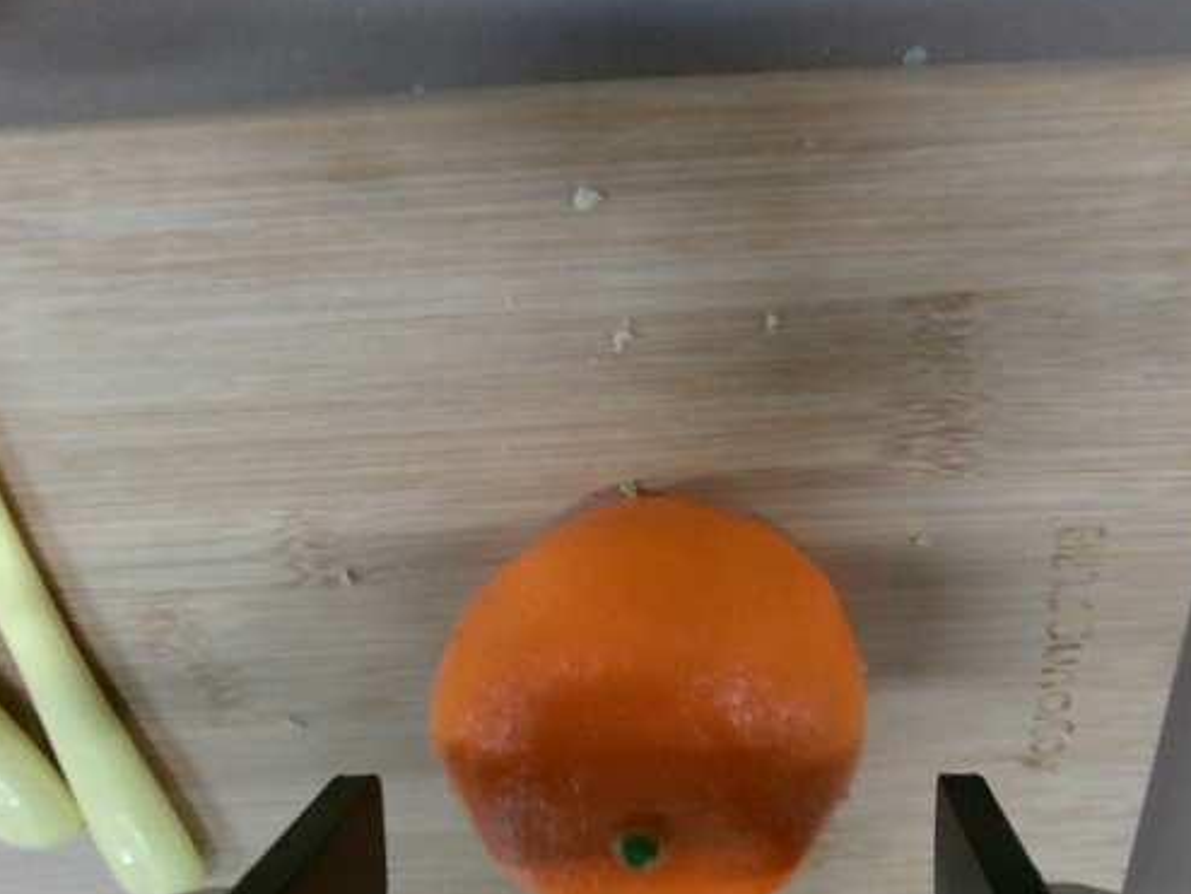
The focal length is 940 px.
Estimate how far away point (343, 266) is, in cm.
15.7
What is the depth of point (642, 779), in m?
0.139
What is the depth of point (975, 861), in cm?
12.3
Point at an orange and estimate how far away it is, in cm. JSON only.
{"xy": [647, 697], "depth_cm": 13.9}
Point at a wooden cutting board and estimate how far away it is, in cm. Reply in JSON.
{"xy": [907, 287], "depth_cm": 15.9}
